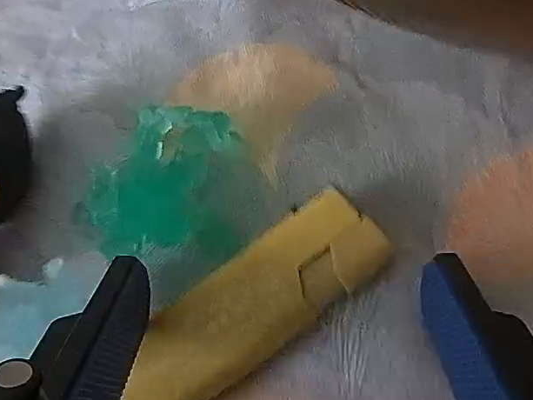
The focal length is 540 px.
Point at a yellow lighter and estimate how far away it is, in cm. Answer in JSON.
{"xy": [323, 251], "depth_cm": 11.9}
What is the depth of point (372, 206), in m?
0.135
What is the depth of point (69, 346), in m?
0.080
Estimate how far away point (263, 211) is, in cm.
13.9
